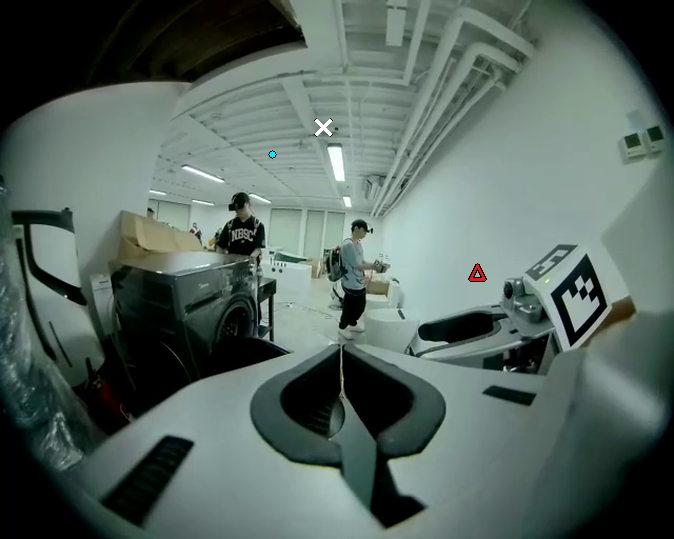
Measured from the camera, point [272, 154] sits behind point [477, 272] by 1.60 m.
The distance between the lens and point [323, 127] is 1.78 m.
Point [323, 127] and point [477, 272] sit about 2.48 m from each other.
